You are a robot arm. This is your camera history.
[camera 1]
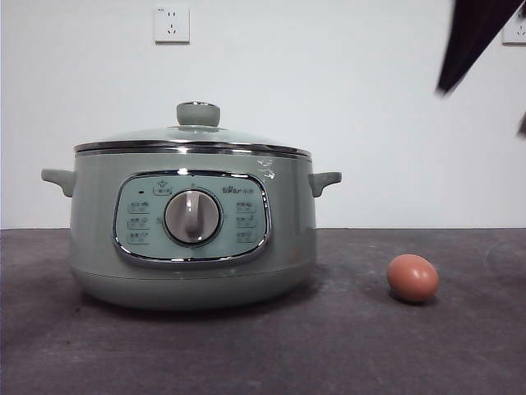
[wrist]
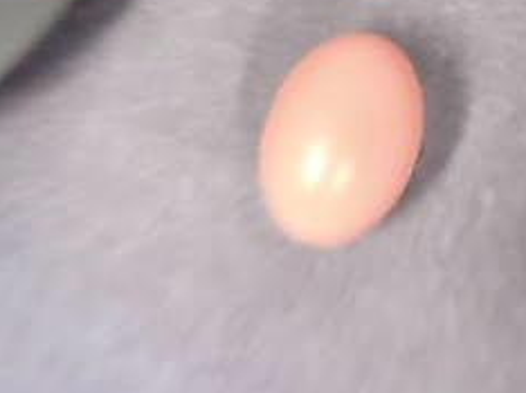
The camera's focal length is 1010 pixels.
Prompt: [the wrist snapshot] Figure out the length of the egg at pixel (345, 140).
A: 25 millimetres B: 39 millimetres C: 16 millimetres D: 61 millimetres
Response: D

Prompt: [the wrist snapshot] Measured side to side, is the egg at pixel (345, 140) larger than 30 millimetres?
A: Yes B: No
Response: A

